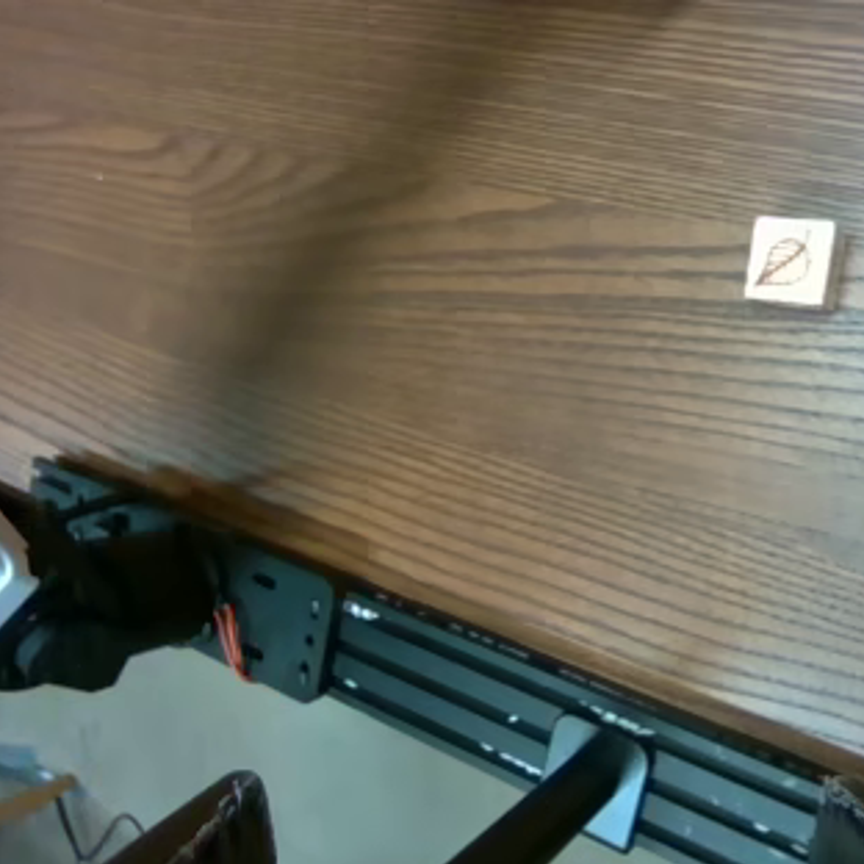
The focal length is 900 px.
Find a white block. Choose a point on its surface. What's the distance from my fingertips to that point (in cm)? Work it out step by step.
Where the fingertips would meet: at (536, 824), depth ≈ 9.5 cm
White block: at (796, 253), depth ≈ 33.1 cm
Forward = object depth - fingertip depth = 33.1 - 9.5 = 23.6 cm
Right of the fingertips ≈ 9.5 cm
Down from the fingertips ≈ -12.4 cm
Total distance = sqrt(forward^2 + right^2 + down^2) = sqrt(23.6^2 + 9.5^2 + (-12.4)^2) = 28.3 cm
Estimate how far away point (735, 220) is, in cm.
37.0
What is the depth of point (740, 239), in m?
0.37
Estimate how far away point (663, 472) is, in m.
0.39
